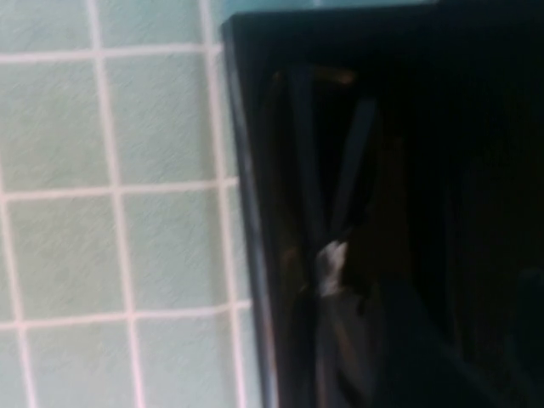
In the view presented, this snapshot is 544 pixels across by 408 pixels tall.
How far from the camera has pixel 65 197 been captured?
0.657 ft

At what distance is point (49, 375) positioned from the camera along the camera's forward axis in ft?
0.684

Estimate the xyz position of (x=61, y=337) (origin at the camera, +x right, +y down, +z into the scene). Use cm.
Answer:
(-8.3, 4.9, 20.7)

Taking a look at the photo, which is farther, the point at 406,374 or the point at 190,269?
the point at 190,269

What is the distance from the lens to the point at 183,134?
0.202 meters

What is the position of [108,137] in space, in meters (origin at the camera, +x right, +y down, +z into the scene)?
(-0.062, -0.030, 0.199)

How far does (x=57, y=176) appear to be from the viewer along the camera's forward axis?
19.9 cm

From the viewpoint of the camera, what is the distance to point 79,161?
0.199 meters

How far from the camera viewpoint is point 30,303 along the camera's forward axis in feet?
0.670

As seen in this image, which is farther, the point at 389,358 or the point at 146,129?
the point at 146,129

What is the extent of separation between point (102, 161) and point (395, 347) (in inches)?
6.13

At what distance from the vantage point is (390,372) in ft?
0.210

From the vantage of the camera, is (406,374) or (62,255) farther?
(62,255)

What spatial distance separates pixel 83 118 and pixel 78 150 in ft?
0.040

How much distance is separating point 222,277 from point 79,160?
72 millimetres

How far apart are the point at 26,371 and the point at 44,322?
21mm

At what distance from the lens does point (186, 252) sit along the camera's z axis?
0.683ft
